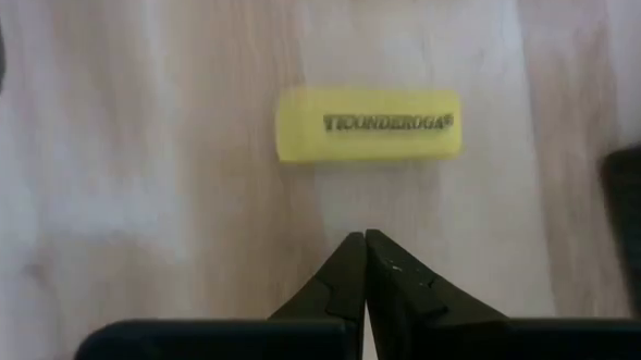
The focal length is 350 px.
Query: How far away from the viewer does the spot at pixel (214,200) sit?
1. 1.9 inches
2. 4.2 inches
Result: 2.
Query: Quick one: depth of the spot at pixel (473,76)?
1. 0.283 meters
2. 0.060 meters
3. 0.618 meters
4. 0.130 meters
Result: 4.
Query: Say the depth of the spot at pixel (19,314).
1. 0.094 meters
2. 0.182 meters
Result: 1.
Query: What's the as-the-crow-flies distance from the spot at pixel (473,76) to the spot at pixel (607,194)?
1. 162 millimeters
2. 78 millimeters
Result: 2.
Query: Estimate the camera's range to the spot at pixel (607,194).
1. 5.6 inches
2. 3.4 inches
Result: 1.
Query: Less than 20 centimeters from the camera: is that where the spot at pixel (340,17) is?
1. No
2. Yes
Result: 2.
